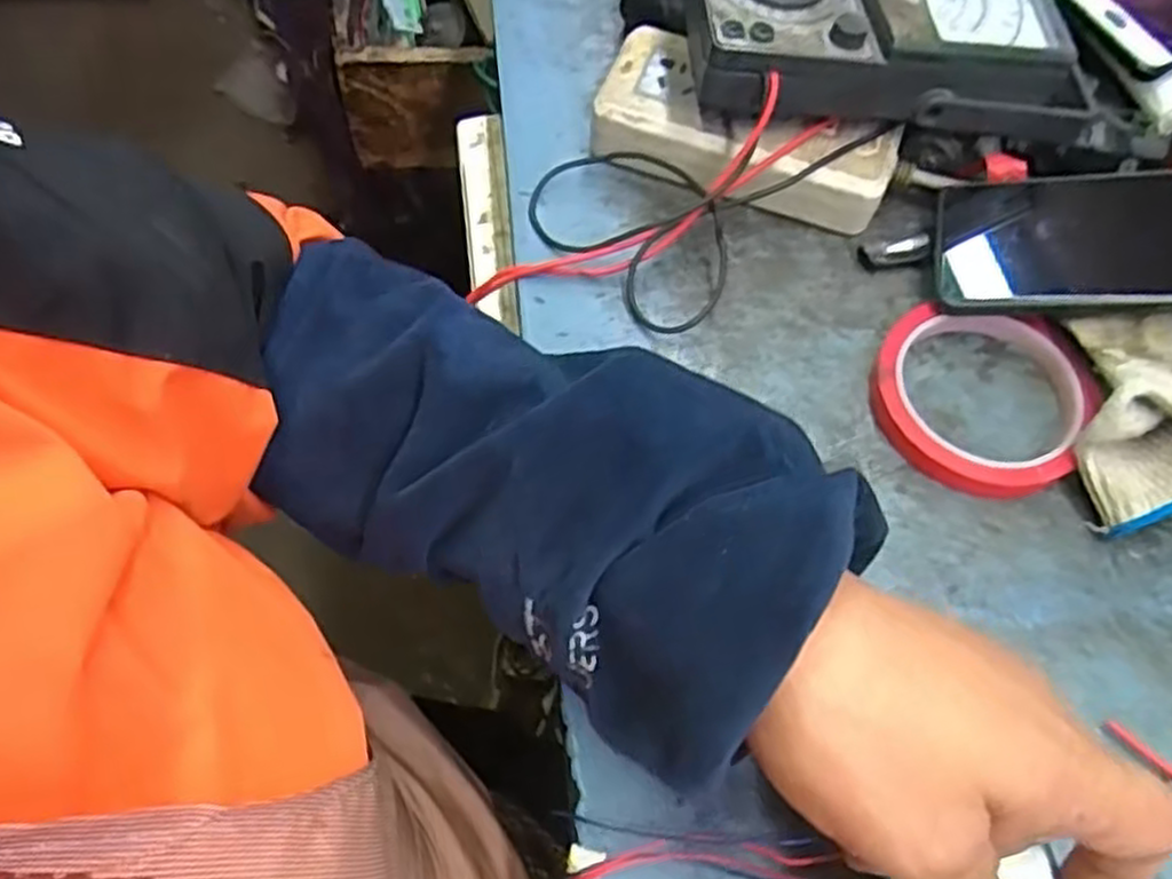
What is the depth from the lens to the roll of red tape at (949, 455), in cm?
38.3
